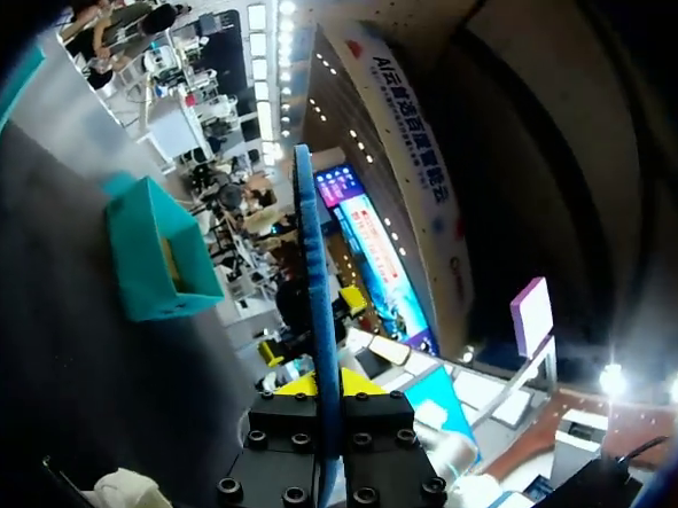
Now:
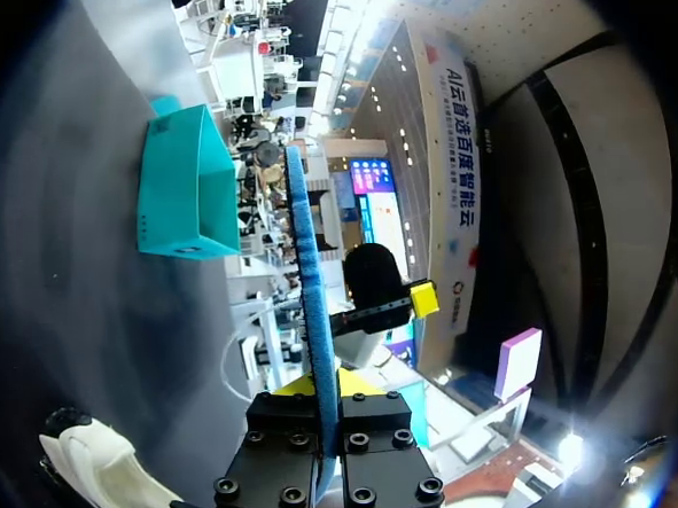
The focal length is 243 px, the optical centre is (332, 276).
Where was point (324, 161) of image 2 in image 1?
[287, 185]
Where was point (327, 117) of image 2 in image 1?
[278, 142]
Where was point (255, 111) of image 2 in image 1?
[207, 159]
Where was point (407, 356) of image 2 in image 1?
[426, 345]
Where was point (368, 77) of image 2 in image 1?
[304, 91]
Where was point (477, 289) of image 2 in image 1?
[473, 258]
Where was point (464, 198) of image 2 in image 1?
[432, 176]
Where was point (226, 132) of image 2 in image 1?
[187, 187]
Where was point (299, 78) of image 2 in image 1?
[240, 113]
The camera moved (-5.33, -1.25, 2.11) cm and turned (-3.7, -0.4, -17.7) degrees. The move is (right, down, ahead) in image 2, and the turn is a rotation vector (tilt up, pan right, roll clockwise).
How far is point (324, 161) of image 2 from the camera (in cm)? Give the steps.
Same point in image 1: (287, 185)
Lens distortion: too large to triangulate
Depth by eye ≈ 612.4 cm
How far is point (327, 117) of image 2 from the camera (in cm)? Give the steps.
Same point in image 1: (278, 142)
Lens distortion: too large to triangulate
Depth by eye ≈ 593.1 cm
